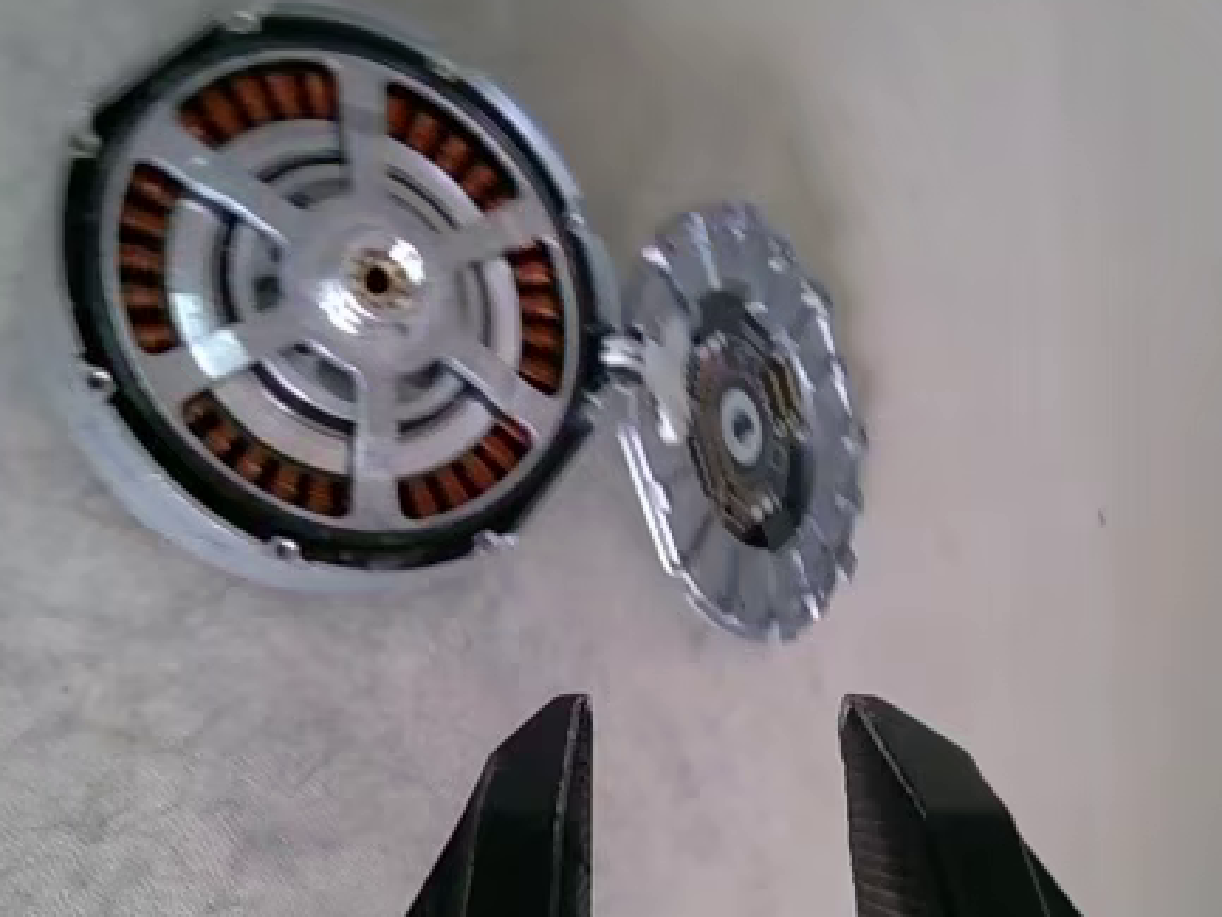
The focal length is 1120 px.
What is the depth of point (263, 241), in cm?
16.2
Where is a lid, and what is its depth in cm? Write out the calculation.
Position in the image: (737, 430)
Opposite edges: (683, 214), (793, 635)
Span in pixels = √((793 - 683)² + (635 - 214)²) = 435 px
True span ≈ 9.0 cm
Depth = focal length × true span / span in pixels = 1120 × 9.0 / 435 = 23.2 cm
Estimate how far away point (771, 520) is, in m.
0.239
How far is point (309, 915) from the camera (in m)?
0.177
